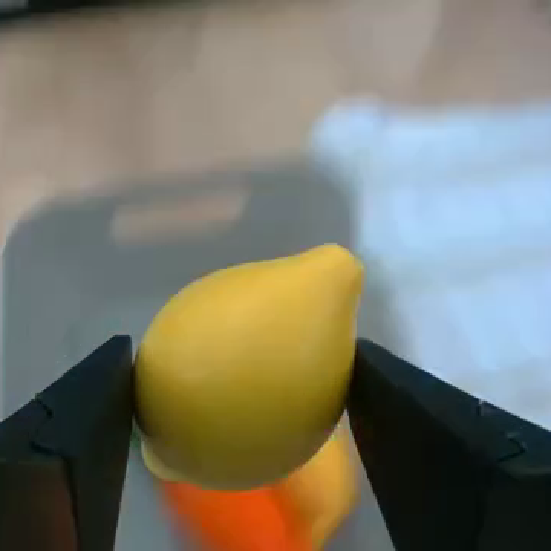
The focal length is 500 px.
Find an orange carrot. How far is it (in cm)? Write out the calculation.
Location: (238, 521)
Edge pixels: (176, 516), (296, 516)
Span in pixels = 296 − 176 = 120 px
Real span ≈ 4.2 cm
Distance = focal length × real span ÷ span in pixels = 500 × 4.2 ÷ 120 = 17.5 cm
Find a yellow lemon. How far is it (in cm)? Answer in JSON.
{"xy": [248, 345], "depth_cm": 7.6}
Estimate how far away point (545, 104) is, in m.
0.32
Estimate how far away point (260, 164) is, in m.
0.30
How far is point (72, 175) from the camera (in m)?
0.30
